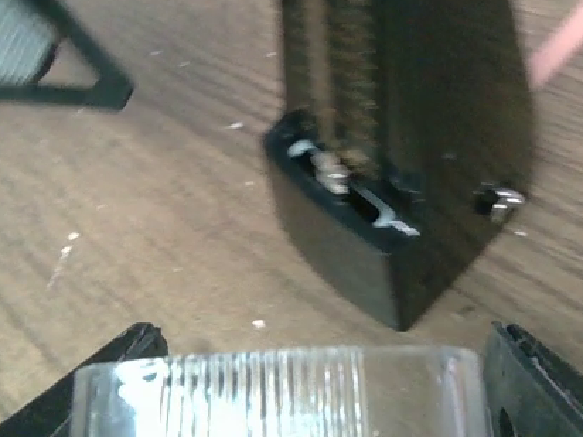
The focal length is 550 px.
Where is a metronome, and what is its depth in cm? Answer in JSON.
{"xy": [401, 144], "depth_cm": 17.4}
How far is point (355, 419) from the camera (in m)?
0.063
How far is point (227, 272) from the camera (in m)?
0.277
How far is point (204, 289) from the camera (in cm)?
27.5
